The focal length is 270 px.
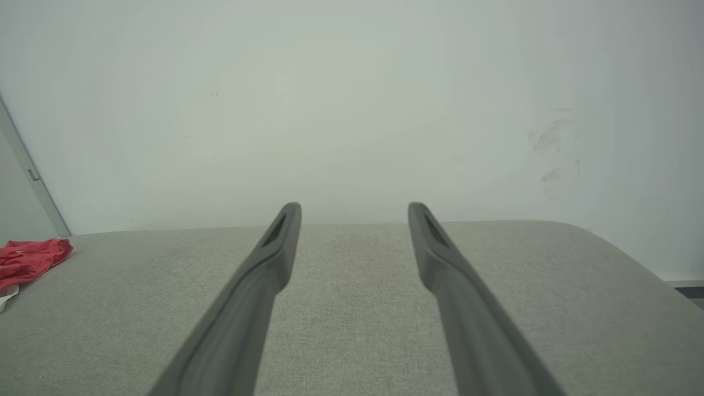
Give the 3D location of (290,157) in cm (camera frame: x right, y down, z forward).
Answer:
(-14.3, -8.9, 64.2)

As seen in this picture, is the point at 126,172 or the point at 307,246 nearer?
the point at 307,246

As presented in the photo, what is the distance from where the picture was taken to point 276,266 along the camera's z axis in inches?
3.21

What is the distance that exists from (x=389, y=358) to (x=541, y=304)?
0.584 feet

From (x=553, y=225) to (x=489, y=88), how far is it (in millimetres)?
292

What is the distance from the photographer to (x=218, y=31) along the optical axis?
1.825 feet

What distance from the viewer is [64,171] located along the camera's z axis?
2.411ft

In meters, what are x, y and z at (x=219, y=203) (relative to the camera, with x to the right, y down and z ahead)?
(-0.348, 0.024, 0.712)

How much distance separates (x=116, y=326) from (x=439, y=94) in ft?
2.075

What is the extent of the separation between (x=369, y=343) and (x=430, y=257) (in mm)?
212

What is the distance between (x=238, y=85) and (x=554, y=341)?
2.229ft

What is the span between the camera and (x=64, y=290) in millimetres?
360

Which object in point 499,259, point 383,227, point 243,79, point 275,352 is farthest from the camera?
point 243,79

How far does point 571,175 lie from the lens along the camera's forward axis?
1.915 feet

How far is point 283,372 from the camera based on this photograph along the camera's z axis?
23.2cm

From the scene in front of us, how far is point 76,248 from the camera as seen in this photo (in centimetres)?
49.4

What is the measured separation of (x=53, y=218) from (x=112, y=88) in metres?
0.506

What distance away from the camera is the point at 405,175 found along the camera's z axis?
62.6 centimetres

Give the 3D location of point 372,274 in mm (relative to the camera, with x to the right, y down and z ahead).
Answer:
(28, 102, 344)

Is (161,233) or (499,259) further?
(161,233)

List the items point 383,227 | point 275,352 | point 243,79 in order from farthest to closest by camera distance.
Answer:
point 243,79, point 383,227, point 275,352

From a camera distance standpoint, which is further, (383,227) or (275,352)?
(383,227)

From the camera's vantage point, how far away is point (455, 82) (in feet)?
1.783
